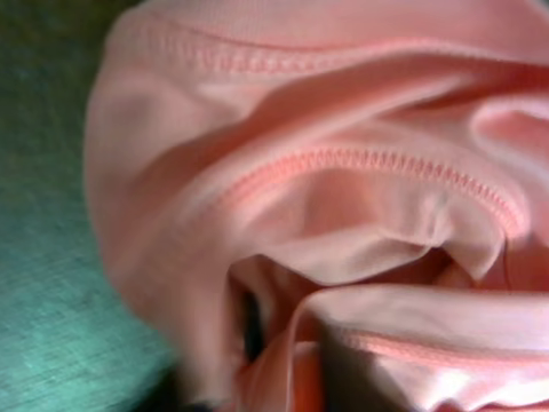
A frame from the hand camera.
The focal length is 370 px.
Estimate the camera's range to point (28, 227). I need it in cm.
8.1 cm
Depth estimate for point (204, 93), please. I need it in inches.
2.6 in
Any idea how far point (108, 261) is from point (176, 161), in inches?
1.2 in
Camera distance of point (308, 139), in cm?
7.1 cm
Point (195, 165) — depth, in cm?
7.2 cm
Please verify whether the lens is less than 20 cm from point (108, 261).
yes
